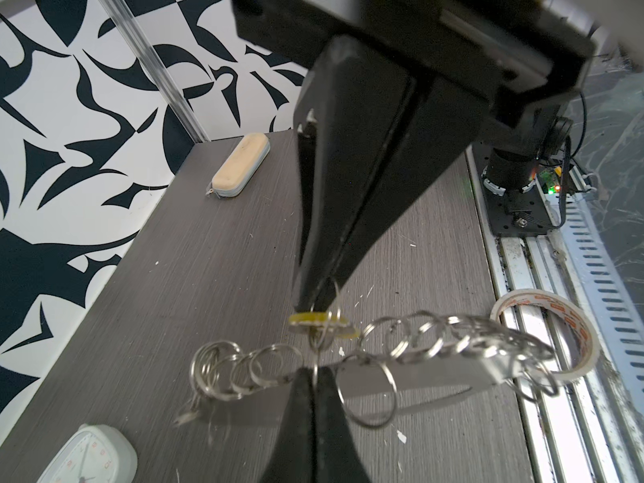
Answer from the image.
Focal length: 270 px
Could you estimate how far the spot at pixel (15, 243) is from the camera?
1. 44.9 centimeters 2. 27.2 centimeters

1

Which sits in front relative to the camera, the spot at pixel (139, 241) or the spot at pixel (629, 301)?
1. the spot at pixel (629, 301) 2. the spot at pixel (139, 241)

1

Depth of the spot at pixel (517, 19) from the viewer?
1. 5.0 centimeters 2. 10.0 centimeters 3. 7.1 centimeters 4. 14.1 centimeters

3

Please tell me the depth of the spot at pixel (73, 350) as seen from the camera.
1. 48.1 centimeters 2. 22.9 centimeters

1

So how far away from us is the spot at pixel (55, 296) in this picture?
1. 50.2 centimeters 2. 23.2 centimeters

1

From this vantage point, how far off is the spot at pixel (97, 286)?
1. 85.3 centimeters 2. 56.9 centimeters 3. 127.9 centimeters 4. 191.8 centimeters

2

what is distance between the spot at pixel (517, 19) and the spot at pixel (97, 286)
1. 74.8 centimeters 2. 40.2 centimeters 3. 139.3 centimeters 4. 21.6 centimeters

1

